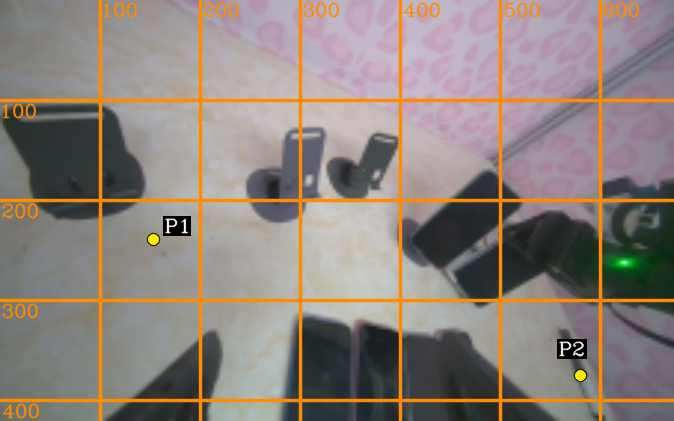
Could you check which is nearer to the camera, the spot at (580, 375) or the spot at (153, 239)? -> The spot at (153, 239)
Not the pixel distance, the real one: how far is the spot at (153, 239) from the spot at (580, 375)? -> About 77.9 centimetres
